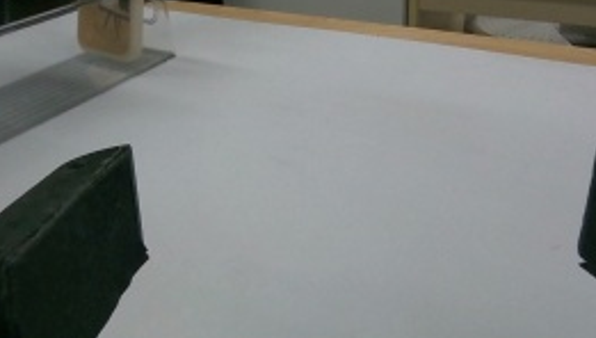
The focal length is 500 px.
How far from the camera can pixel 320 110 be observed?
34.4cm

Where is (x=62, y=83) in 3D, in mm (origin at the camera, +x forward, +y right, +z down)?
(413, -194, -72)

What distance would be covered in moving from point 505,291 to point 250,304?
0.343 ft

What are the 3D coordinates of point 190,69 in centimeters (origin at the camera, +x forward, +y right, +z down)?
(42.7, -9.2, -8.6)

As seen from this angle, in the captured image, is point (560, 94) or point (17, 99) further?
point (17, 99)

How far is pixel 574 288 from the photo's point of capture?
0.653 feet

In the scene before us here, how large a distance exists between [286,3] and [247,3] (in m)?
0.172

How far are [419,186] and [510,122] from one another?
0.300 ft

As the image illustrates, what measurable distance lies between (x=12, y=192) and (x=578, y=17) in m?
1.416

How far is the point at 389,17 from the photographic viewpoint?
60.23 inches

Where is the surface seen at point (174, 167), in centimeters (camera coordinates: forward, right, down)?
(29.9, -7.3, -0.1)

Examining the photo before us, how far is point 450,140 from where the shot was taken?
0.979ft

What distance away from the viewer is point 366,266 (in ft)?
0.726

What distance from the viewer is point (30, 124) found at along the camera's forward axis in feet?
1.179

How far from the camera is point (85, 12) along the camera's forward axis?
427 millimetres

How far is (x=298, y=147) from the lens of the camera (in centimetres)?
30.7

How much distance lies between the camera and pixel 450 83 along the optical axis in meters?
0.363

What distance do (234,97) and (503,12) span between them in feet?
4.107

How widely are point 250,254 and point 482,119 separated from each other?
17.8 cm

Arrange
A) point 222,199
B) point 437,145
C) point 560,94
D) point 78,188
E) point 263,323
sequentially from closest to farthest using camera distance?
point 78,188 → point 263,323 → point 222,199 → point 437,145 → point 560,94

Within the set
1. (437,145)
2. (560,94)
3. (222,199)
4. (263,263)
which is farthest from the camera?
(560,94)

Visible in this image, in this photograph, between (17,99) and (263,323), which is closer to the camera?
(263,323)
